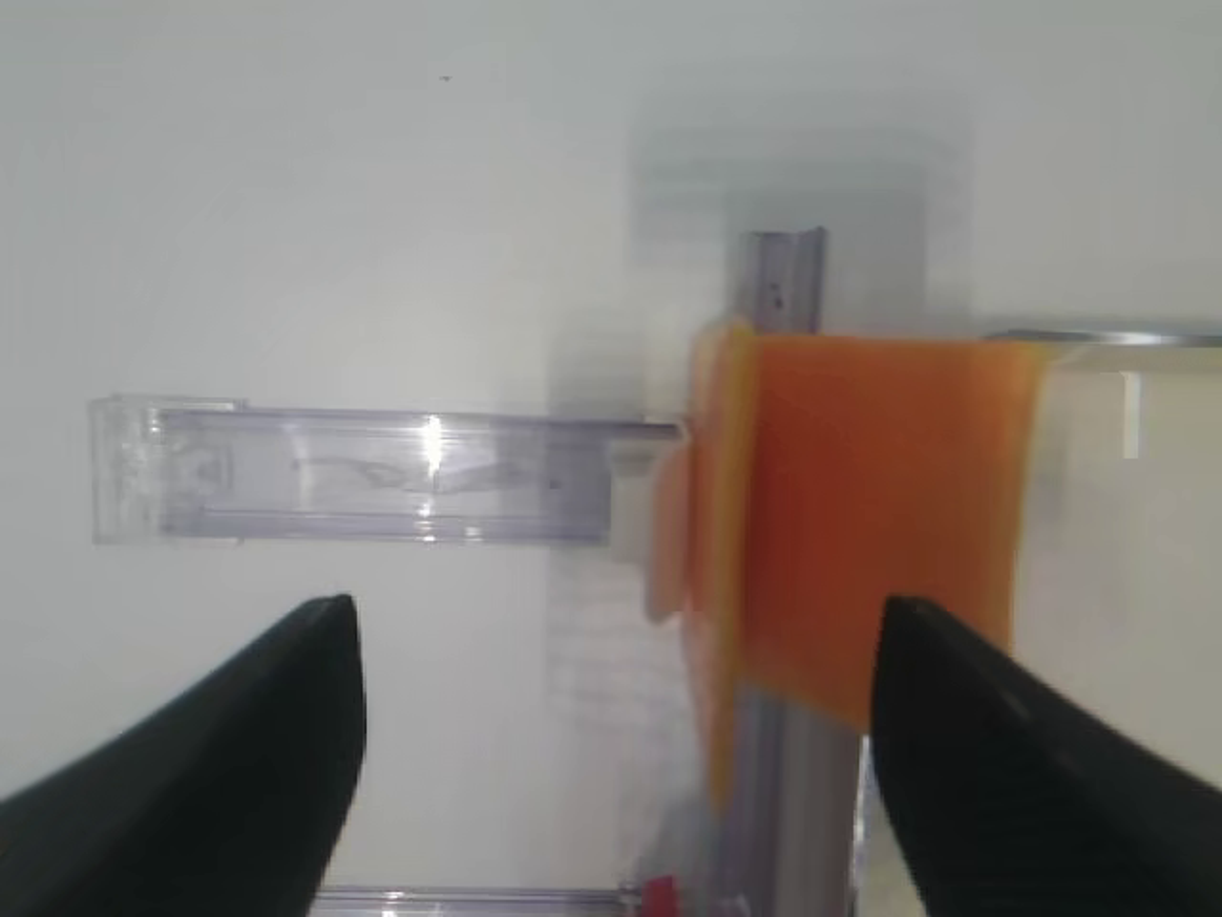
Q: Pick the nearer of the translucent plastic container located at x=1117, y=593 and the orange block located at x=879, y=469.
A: The orange block.
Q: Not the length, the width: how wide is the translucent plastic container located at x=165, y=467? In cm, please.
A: Around 3.4 cm.
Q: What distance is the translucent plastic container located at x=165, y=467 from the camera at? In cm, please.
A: Around 25.1 cm.
